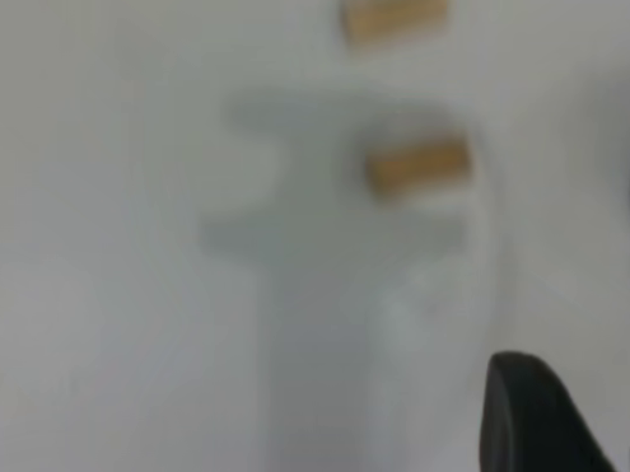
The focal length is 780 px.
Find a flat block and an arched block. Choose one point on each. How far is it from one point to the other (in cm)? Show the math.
Flat block: at (393, 9), depth ~ 48.2 cm
Arched block: at (416, 164), depth ~ 47.2 cm
Gap across the image ~ 9.7 cm
Depth gap = 48.2 - 47.2 = 1.0 cm
Total distance = sqrt(gap across the image**2 + depth gap**2) = sqrt(9.7**2 + 1.0**2) = 9.8 cm
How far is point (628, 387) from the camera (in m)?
0.498
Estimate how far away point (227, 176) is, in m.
0.512
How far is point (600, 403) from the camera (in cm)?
50.0
